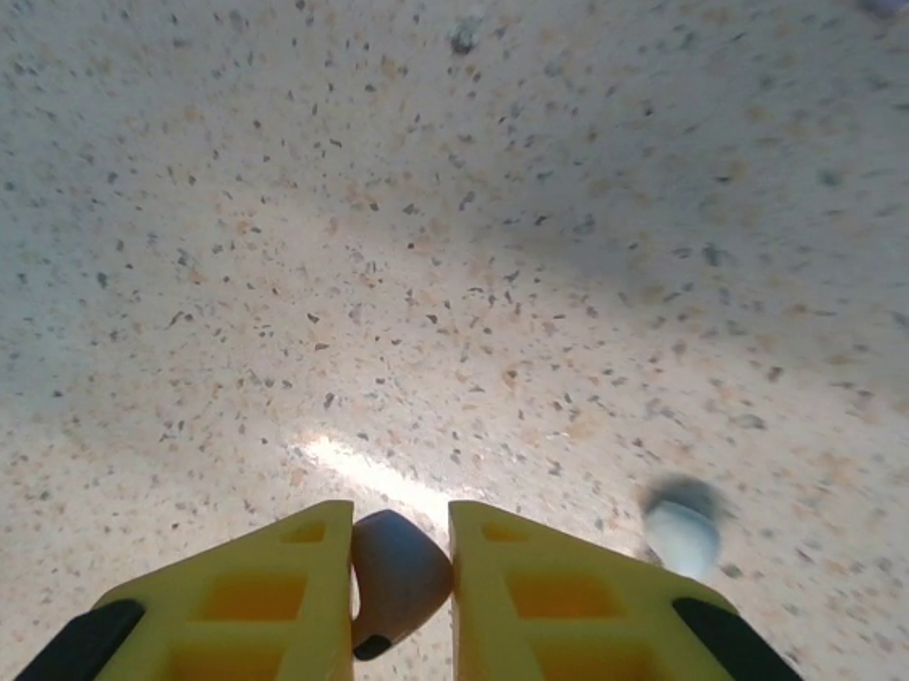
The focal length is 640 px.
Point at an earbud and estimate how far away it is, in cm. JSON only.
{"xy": [403, 575], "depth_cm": 8.5}
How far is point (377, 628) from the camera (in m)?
0.084
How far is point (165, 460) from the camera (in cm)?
18.2
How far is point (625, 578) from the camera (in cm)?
6.7
